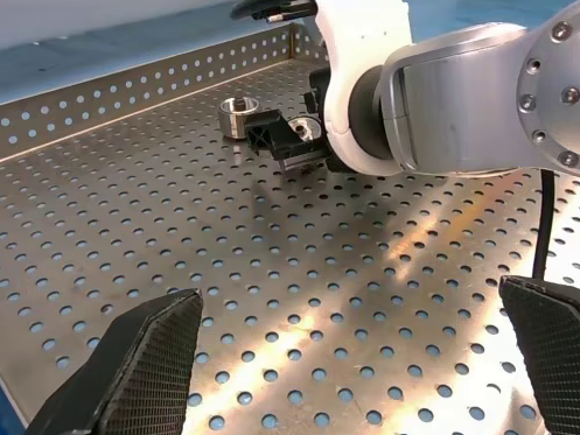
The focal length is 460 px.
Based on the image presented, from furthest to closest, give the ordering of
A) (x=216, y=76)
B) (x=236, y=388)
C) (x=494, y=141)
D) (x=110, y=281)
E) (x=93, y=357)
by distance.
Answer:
(x=216, y=76)
(x=110, y=281)
(x=236, y=388)
(x=494, y=141)
(x=93, y=357)

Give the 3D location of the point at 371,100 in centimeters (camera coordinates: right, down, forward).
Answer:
(4.1, -5.9, 23.3)

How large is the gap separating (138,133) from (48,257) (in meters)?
0.16

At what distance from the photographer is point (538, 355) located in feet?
0.28

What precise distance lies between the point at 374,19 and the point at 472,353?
180 millimetres

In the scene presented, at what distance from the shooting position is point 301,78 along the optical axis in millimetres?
512

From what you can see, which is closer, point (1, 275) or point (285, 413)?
point (285, 413)

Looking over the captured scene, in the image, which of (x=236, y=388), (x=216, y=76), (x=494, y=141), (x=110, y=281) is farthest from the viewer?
(x=216, y=76)

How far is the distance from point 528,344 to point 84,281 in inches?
9.79

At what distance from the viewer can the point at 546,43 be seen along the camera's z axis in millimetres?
147

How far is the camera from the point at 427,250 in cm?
28.9

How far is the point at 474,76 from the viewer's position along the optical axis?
0.562 ft

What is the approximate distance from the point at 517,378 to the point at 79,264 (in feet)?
0.83

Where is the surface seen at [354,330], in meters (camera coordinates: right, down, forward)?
(0.034, 0.060, 0.241)

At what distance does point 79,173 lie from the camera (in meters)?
0.36

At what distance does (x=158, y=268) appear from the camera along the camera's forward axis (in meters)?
0.28

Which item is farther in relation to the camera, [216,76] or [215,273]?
[216,76]

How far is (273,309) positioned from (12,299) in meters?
0.15

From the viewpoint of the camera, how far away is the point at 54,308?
0.848ft

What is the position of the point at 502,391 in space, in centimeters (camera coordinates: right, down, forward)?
(10.3, 8.5, 21.6)

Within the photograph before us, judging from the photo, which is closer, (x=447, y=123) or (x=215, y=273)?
(x=447, y=123)

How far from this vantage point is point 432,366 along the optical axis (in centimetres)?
22.5

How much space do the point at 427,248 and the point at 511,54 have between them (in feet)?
0.50
